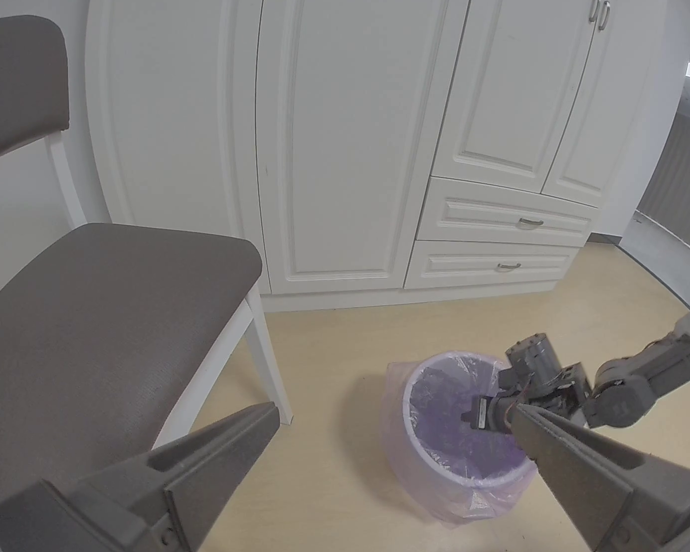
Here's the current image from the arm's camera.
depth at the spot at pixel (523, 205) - 65.8cm
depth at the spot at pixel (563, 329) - 77.3cm
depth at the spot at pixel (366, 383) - 62.5cm
